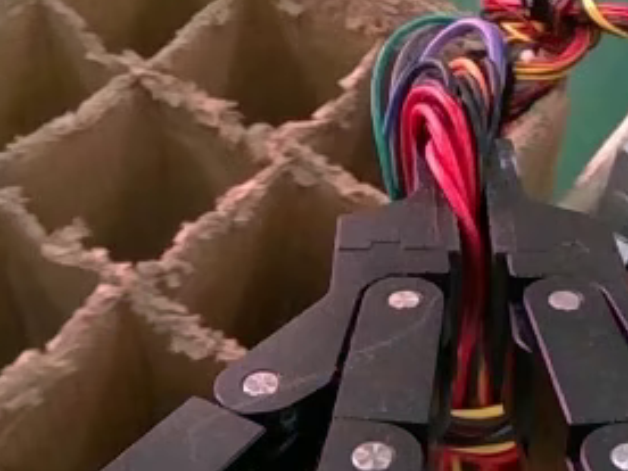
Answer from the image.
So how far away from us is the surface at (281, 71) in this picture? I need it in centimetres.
54.5cm
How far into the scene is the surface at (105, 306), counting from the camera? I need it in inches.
15.8in
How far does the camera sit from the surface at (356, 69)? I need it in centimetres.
48.4cm
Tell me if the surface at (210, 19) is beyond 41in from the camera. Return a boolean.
False
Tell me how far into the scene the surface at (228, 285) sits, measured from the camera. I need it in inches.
17.4in
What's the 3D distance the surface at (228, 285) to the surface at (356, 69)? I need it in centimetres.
12.5cm
